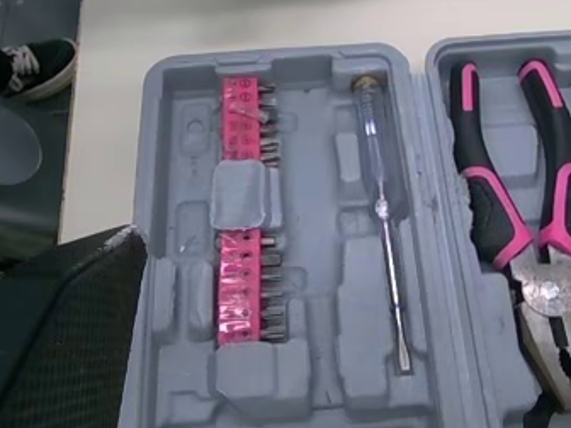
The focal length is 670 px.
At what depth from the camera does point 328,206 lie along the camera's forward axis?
0.917 feet

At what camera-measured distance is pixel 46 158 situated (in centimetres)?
41.2

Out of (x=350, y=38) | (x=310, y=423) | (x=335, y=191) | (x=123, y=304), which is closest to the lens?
(x=123, y=304)

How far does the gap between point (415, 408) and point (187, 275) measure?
0.326 ft

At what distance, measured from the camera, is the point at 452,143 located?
0.277 m

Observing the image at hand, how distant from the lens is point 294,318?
0.253m

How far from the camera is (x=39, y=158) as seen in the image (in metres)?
0.409

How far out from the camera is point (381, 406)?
23.5 centimetres

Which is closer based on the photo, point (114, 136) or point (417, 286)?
point (417, 286)

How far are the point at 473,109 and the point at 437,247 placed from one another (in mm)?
67

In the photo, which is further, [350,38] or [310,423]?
[350,38]

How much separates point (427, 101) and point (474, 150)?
0.031m

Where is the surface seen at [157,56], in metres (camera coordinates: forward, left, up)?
(0.335, 0.064, 0.078)

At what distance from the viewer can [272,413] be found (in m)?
0.239

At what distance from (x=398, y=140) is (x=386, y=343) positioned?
86 millimetres

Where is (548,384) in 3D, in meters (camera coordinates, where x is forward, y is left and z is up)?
(0.231, -0.093, -0.061)

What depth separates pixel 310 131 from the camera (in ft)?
0.975

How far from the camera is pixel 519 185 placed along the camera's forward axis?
0.276m

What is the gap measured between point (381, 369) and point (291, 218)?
76 mm

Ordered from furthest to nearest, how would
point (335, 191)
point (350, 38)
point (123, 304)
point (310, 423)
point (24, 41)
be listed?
point (24, 41) → point (350, 38) → point (335, 191) → point (310, 423) → point (123, 304)

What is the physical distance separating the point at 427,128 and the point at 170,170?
113 millimetres

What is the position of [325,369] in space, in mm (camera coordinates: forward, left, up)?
(245, -15, -57)

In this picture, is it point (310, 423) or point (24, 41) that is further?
point (24, 41)
